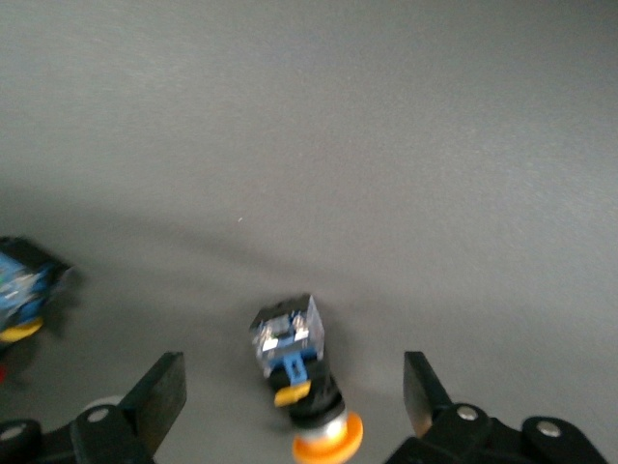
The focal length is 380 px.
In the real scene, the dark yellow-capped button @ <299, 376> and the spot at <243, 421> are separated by 0.063 m, point to point.
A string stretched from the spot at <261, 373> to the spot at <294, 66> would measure 0.167 m.
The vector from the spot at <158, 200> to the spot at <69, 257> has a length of 0.060 m.
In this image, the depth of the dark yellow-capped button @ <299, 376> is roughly 0.175 m.
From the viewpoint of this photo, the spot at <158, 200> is 0.199 m away.
